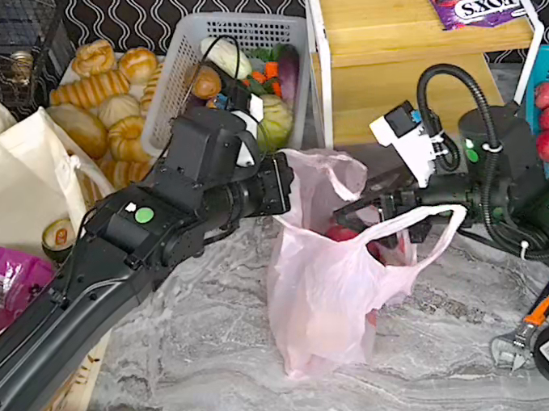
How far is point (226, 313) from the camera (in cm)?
90.4
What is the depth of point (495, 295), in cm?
92.9
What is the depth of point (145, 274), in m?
0.499
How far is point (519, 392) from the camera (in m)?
0.842
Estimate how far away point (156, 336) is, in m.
0.887
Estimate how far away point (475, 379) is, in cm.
85.3
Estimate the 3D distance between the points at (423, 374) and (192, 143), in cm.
52.4
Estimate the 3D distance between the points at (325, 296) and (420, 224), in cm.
16.4
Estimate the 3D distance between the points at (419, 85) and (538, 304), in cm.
48.0
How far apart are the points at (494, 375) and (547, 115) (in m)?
0.475
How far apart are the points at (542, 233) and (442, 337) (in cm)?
38.6
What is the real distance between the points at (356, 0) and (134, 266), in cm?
50.0
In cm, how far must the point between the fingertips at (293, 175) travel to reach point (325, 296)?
15.5
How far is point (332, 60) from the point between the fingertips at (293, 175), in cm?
15.5
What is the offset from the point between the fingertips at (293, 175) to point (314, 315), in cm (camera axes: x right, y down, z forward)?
2.9, 16.1, -5.1
